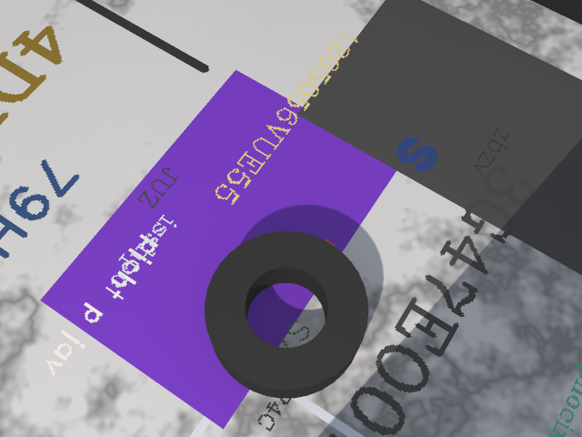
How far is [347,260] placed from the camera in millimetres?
265

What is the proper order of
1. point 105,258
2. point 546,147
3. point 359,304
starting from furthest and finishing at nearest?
1. point 546,147
2. point 105,258
3. point 359,304

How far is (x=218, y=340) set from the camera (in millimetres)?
251

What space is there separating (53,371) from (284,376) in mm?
93

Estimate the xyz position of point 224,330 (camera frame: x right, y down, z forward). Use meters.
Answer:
(-0.025, 0.042, 0.252)

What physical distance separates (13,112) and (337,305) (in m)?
0.178

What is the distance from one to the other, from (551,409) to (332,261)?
0.337 feet

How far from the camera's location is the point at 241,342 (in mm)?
250

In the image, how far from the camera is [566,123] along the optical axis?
316 mm

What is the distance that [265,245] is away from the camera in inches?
10.50

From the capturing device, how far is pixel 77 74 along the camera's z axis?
1.057 feet

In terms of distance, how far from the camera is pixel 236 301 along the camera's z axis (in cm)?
25.7

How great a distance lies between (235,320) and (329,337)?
0.119ft

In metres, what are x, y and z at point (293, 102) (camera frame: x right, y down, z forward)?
(0.001, -0.055, 0.318)

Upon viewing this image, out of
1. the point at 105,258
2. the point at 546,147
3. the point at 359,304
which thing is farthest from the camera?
the point at 546,147

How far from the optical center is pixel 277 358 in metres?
0.248

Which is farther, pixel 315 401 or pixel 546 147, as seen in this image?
pixel 546 147

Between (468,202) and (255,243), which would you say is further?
(468,202)

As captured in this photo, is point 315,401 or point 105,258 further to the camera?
point 105,258

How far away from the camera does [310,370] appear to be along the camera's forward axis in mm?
247

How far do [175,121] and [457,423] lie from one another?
0.180m

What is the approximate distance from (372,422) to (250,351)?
5.5 centimetres

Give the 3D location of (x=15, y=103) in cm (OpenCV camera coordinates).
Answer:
(-13.0, -5.4, 31.5)
